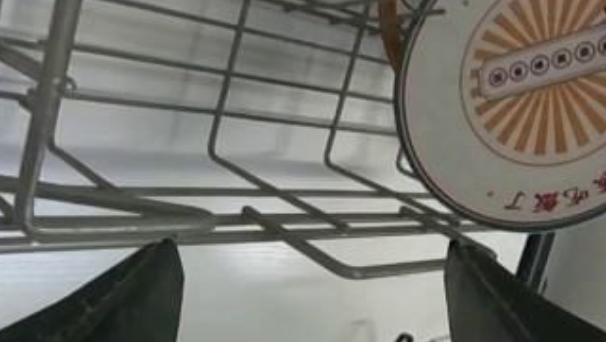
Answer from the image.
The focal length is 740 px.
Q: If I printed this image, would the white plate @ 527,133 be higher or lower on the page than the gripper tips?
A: Higher.
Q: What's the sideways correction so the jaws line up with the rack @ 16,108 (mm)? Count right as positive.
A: -173
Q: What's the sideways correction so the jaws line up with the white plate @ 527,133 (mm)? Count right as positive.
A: 120
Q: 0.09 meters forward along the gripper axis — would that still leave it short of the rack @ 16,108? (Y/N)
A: Y.
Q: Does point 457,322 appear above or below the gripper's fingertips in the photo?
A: Below.
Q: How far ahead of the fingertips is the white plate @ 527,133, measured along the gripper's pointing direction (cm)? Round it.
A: 22
